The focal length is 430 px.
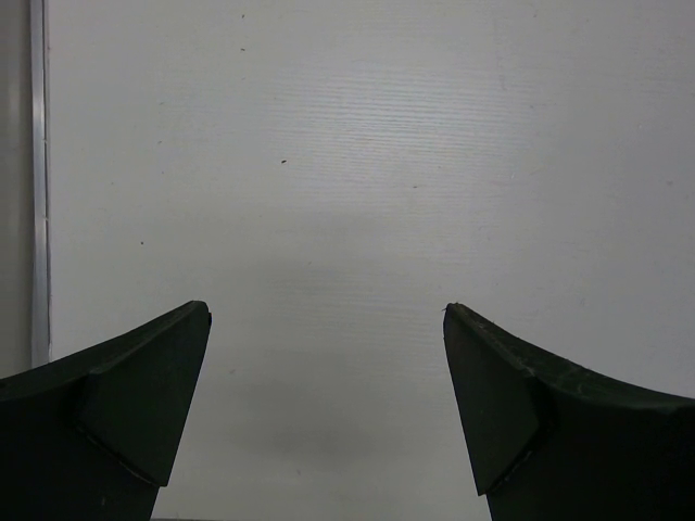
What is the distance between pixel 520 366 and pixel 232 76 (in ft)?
1.094

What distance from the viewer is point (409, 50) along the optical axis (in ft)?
1.125

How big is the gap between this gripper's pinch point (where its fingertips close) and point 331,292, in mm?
206

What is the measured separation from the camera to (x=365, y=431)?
363mm

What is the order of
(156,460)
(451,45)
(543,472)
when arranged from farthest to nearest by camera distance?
(451,45) → (156,460) → (543,472)

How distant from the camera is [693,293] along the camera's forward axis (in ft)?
1.166

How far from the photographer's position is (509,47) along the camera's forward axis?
0.343 metres

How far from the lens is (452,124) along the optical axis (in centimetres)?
34.7

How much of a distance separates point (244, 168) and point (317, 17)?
135 millimetres

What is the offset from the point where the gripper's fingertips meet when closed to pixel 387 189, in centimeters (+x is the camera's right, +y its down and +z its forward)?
(4.5, -7.8, 20.1)

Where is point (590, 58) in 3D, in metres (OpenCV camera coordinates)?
(0.204, -0.168, 0.343)

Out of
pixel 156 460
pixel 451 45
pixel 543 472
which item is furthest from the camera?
pixel 451 45

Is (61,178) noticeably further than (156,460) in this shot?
Yes

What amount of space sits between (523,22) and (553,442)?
370 millimetres

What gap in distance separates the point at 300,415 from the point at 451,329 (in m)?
0.256

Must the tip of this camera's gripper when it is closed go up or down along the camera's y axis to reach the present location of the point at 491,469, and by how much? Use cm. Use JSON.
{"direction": "down", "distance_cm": 3.3}

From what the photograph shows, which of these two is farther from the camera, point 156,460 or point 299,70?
point 299,70

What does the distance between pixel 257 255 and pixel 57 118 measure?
20.0 cm

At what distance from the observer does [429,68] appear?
344 millimetres

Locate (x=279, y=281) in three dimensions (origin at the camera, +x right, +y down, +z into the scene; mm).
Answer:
(-49, 14, 355)

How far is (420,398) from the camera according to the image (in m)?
0.361

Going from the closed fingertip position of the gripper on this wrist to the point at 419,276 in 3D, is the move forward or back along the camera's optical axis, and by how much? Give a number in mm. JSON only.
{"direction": "forward", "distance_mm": 205}

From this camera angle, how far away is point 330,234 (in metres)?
0.352

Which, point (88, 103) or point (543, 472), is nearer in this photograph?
point (543, 472)

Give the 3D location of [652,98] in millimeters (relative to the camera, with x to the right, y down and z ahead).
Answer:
(256, -136, 345)

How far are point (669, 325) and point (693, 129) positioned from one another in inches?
6.42

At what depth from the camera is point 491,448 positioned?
102 millimetres
